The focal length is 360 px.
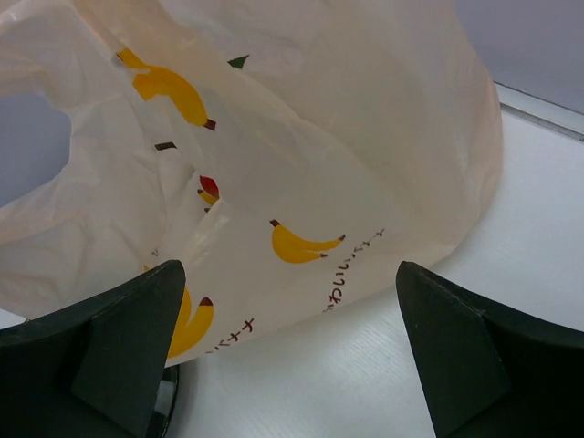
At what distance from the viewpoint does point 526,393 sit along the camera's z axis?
65 mm

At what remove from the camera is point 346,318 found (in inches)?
12.71

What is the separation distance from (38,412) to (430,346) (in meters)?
0.10

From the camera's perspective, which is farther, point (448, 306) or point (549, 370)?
point (448, 306)

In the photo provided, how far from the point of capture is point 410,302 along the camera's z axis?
13.0 centimetres

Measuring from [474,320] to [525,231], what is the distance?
0.28m

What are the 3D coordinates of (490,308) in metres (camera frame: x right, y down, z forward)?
(0.050, 0.023, 0.089)

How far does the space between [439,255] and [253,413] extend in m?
0.21

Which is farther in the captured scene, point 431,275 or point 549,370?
point 431,275

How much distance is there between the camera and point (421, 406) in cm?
28.0

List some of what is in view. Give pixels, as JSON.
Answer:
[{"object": "bag", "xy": [292, 164]}]

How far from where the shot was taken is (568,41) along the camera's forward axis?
306 millimetres

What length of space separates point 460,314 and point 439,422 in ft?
0.13

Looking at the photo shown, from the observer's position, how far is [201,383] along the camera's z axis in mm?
334

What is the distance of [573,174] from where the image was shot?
0.32m

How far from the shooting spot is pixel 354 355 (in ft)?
1.01

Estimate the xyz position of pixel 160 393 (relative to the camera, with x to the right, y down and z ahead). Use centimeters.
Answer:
(-11.5, 15.7, 31.8)

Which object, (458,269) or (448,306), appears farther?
(458,269)
